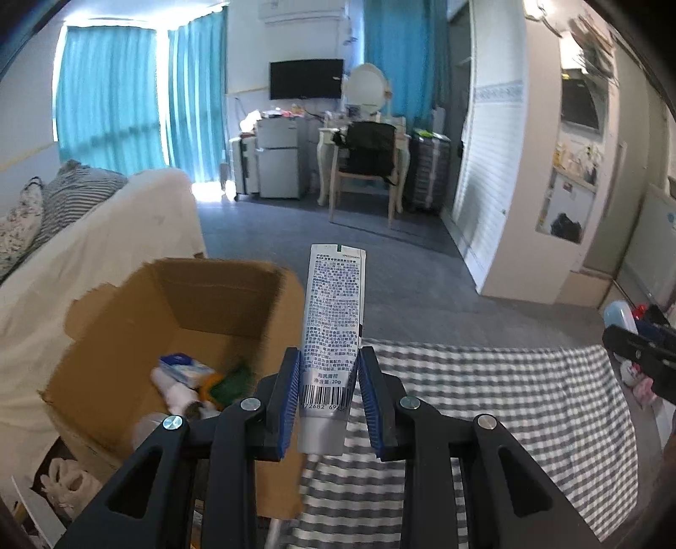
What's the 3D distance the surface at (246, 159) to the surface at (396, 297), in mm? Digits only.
1915
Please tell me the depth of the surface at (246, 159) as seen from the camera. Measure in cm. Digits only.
217.2
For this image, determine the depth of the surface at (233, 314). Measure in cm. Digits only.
38.0
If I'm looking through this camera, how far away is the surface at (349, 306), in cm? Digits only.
12.7
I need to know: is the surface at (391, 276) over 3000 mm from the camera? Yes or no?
no
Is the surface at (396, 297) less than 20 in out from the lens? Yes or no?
no
